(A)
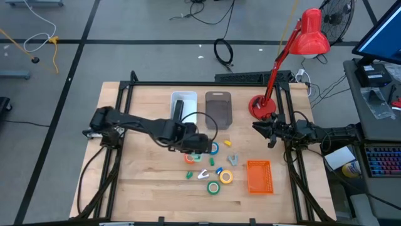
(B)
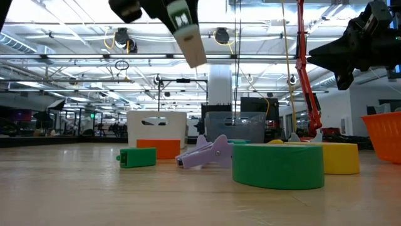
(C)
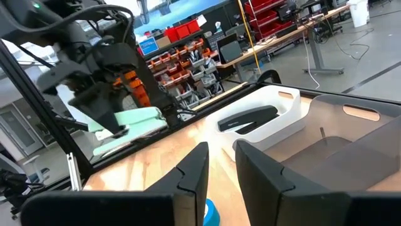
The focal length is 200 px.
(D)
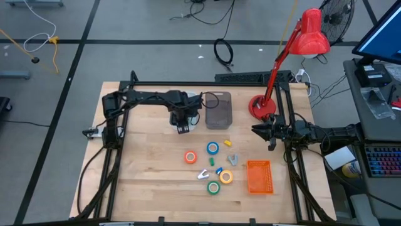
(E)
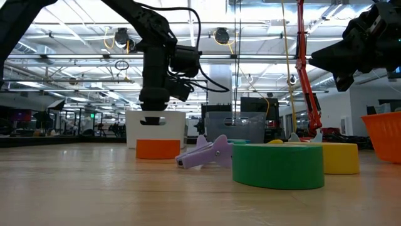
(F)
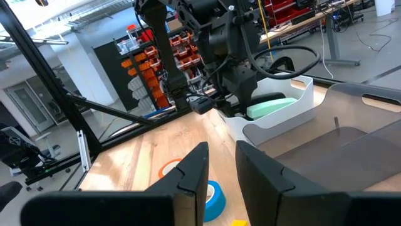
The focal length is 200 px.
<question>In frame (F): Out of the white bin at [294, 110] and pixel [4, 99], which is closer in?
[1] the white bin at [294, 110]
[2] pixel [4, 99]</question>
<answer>[1]</answer>
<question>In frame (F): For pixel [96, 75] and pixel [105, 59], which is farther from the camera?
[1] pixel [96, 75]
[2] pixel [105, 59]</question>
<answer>[1]</answer>
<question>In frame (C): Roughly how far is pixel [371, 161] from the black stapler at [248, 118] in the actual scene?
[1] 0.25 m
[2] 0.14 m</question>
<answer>[1]</answer>
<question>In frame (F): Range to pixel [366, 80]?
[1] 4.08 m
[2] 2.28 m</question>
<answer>[2]</answer>
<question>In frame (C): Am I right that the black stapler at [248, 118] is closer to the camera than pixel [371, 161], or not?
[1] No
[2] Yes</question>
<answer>[1]</answer>
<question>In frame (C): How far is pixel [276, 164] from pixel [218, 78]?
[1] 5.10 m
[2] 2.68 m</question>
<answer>[2]</answer>
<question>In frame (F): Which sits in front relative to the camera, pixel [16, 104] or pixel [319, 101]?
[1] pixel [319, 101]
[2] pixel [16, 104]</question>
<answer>[1]</answer>
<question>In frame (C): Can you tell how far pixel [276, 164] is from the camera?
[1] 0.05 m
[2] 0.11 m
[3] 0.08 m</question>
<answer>[3]</answer>
